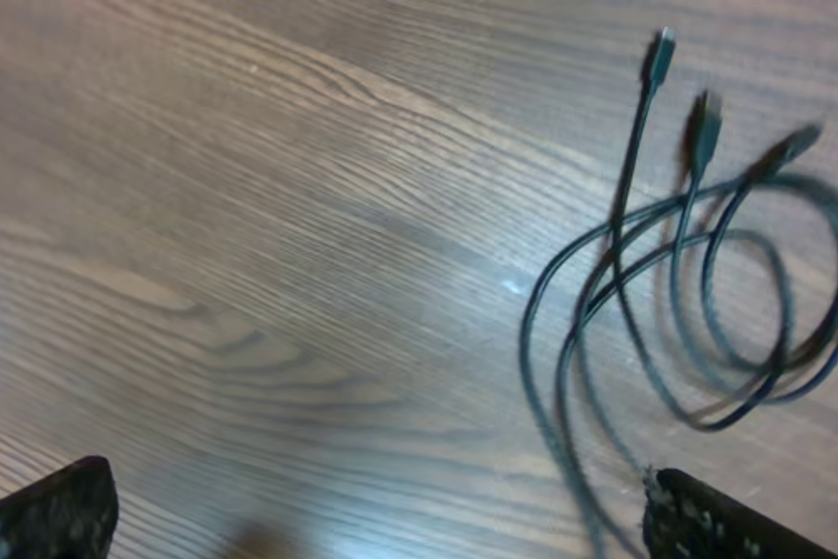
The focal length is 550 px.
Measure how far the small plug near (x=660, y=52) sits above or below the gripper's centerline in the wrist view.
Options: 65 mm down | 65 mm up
65 mm up
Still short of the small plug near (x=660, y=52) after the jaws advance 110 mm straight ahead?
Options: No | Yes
Yes
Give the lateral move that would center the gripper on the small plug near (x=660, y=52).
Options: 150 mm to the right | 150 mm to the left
150 mm to the right
